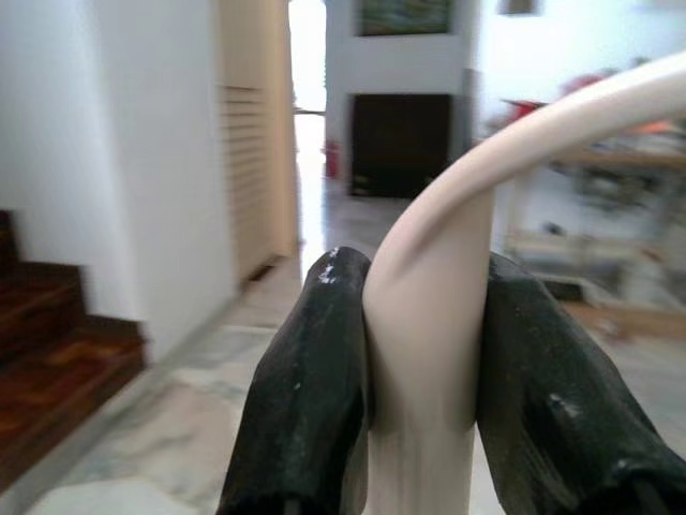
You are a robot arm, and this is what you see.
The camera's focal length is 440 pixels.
> Please give distance of pixel (x=477, y=171) from pixel (x=444, y=354). [centimetres] Round it. Format: JSON
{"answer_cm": 3}
> How far is pixel (x=491, y=164) from pixel (x=406, y=398) (centimetres)? Round it. Format: JSON
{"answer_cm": 4}
> Could you estimate how far pixel (x=444, y=354) is from the camera (centimetres)? Round it. Format: JSON
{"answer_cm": 7}
> Which one's nearer, pixel (x=456, y=329) or pixel (x=131, y=490)? Format: JSON
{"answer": "pixel (x=456, y=329)"}
